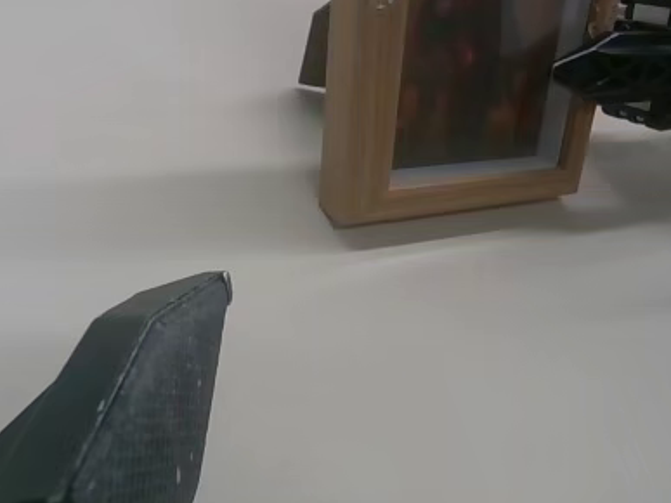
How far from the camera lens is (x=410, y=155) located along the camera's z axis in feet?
0.87

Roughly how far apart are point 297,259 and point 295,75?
0.12m

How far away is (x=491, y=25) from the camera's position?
0.841ft

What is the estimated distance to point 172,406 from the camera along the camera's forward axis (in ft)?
0.26

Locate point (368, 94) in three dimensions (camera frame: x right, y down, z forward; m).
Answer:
(0.012, -0.055, 0.238)

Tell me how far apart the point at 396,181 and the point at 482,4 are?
7.4 cm

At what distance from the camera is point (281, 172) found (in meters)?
0.28

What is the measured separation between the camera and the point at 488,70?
0.27 m

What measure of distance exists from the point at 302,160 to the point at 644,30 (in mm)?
156

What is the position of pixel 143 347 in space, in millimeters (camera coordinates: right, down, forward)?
(-20, 10, 73)

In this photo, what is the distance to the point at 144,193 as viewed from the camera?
0.832ft

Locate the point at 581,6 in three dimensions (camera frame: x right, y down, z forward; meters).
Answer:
(0.100, -0.100, 0.268)

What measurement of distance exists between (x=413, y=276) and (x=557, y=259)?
0.07 meters

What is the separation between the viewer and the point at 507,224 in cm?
29.2

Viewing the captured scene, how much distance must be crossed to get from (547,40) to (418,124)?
0.07m

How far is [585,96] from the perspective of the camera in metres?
0.28

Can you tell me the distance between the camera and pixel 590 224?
12.09 inches

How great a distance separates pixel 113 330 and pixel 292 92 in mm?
257
